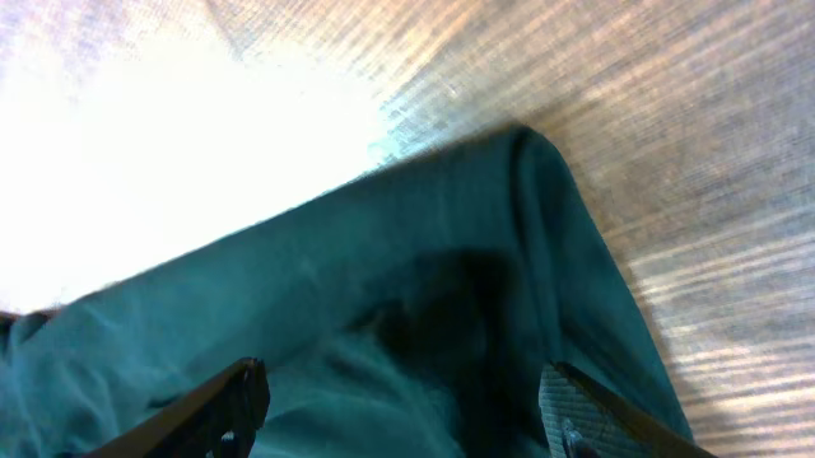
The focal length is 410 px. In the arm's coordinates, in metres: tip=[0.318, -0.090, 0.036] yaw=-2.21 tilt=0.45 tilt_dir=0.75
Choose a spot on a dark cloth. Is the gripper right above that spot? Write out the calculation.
Dark cloth: at (405, 294)
Where the gripper would land: (464, 293)
Error right in the image ≈ -0.021 m
Error up in the image ≈ -0.006 m
Image right, in the arm's axes = (cos(yaw), sin(yaw)) = (cos(-2.21), sin(-2.21)) = (-0.597, -0.803)
Image up, in the arm's axes = (-sin(yaw), cos(yaw)) = (0.803, -0.597)
Move = error right × image right + error up × image up = -0.021 × (-0.597, -0.803) + (-0.006) × (0.803, -0.597) = (0.008, 0.020) m
Target = tip + move = (0.318, -0.090) + (0.008, 0.020) = (0.326, -0.070) m
Length of the move = √(0.008² + 0.020²) = 0.022 m
Lined up (within 0.02 m)? 0.022 ≥ 0.02, so no
